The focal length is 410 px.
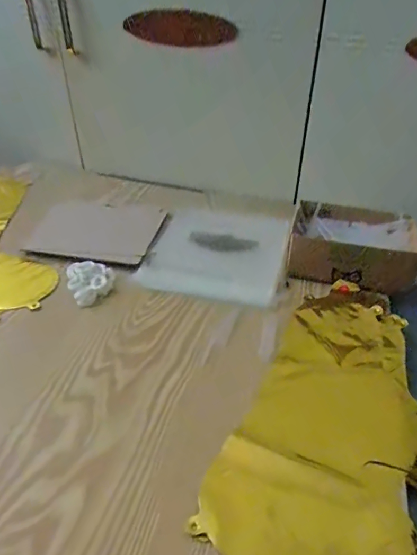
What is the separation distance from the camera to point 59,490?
360mm

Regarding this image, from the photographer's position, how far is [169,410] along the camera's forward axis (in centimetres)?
43.2

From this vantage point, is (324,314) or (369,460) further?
(324,314)

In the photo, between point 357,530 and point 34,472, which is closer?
point 357,530

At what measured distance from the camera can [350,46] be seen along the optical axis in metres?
0.706

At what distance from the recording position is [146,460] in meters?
0.385

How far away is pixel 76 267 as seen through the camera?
618 mm

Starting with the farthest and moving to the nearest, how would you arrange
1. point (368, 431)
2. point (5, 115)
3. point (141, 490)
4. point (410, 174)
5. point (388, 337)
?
1. point (410, 174)
2. point (5, 115)
3. point (388, 337)
4. point (368, 431)
5. point (141, 490)

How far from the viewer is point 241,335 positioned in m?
0.525

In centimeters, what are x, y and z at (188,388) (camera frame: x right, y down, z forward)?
(-2.2, 12.5, 45.5)

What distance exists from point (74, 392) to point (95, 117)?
0.534 m

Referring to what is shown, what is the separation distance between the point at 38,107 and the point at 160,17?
22.7 cm

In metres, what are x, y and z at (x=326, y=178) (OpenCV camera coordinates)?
(0.233, -0.195, 0.824)

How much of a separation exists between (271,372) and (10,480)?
0.917ft

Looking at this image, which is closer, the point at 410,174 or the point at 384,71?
the point at 384,71

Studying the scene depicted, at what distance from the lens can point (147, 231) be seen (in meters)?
0.911

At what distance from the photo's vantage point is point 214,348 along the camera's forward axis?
1.661ft

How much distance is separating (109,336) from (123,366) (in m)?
0.058

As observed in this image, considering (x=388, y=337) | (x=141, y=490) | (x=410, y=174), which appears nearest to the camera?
(x=141, y=490)

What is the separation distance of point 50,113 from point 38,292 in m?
0.299

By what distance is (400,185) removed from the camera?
820mm

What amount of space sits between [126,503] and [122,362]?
170 millimetres

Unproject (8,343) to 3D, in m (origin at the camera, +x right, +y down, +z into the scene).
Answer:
(-0.248, 0.084, 0.518)
